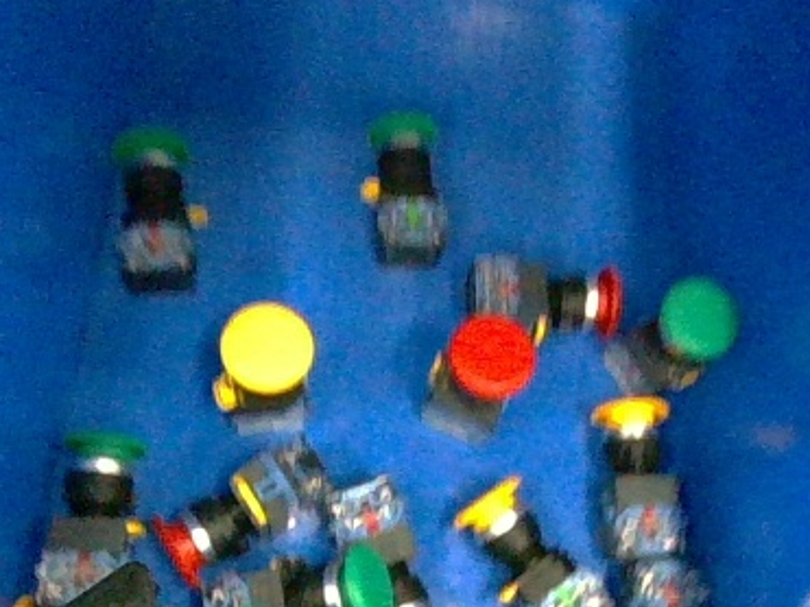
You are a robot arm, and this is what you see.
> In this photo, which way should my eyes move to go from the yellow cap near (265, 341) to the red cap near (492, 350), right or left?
right
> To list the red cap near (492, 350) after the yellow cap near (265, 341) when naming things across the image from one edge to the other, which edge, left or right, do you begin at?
left
